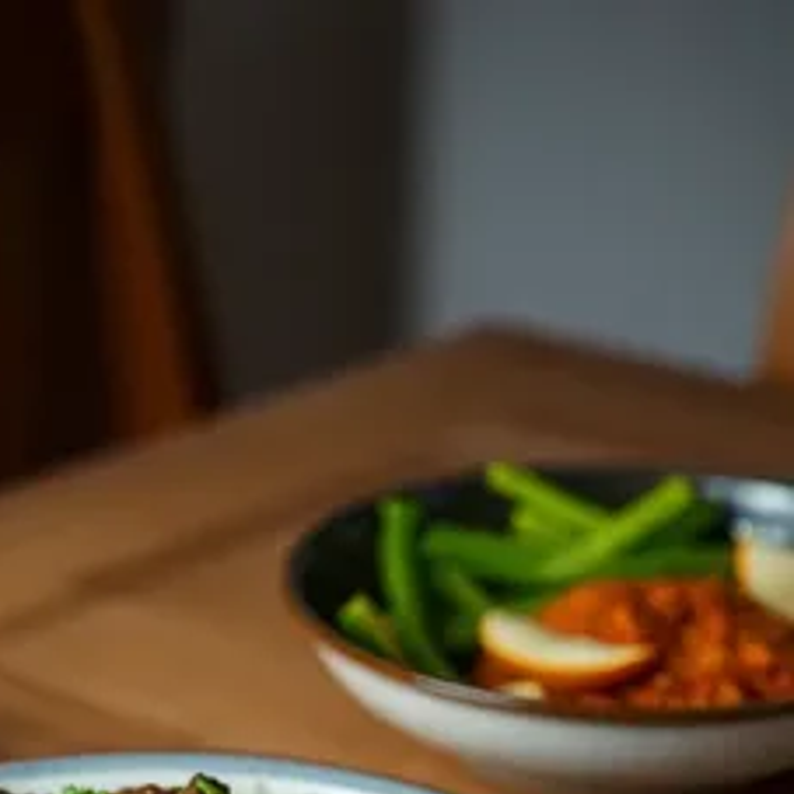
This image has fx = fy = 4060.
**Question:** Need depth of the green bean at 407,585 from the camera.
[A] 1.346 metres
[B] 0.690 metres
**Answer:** A

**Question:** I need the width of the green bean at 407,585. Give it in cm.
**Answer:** 1.3 centimetres

